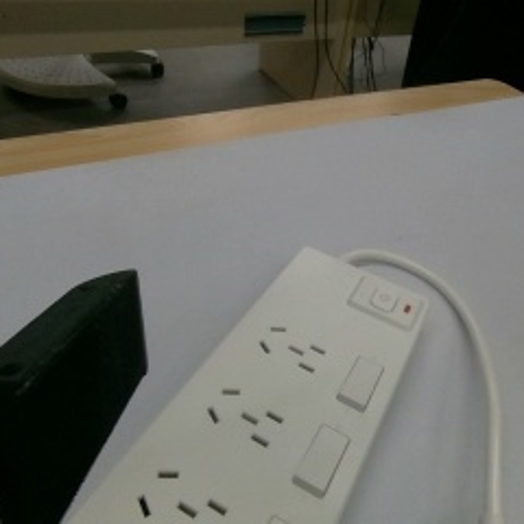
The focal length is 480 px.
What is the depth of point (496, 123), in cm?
54.4
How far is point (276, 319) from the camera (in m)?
0.251
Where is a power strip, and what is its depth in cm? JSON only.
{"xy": [249, 453], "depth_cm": 19.6}
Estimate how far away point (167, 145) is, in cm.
44.5
